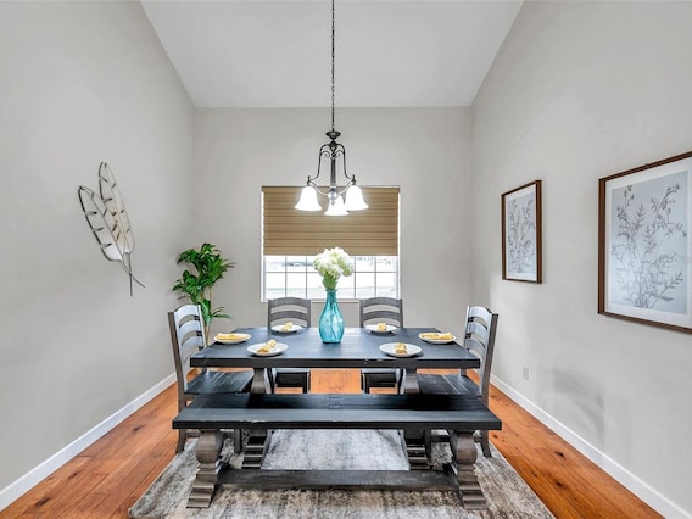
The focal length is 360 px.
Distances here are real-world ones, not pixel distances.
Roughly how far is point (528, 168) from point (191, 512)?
343cm

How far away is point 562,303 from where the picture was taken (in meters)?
2.73

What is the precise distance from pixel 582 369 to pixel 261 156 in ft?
12.4

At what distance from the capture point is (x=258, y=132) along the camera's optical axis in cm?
429

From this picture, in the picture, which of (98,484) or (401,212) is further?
(401,212)

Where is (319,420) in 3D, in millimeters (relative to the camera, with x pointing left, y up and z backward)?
(142, -851, -1879)

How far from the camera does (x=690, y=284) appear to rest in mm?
1753

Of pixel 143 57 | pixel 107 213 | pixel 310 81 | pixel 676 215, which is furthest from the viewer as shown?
pixel 310 81

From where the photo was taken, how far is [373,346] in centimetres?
237

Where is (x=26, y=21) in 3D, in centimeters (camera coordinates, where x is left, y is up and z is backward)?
(184, 137, -198)

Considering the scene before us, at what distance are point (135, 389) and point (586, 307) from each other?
11.9 feet

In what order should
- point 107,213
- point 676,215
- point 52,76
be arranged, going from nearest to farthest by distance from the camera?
point 676,215 → point 52,76 → point 107,213

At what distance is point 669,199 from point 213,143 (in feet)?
13.7

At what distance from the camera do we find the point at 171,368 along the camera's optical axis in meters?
3.74

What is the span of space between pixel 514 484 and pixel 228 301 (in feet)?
11.0

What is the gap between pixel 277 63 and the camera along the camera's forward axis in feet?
12.4

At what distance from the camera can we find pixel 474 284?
4.31 m

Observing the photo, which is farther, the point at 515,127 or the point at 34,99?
the point at 515,127

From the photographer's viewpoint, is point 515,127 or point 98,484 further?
point 515,127

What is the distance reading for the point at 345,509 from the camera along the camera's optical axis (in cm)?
186

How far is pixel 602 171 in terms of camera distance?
2.34 meters

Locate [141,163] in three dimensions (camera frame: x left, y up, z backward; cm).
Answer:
(187, 87, -318)

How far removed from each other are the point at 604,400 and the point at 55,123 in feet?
12.7
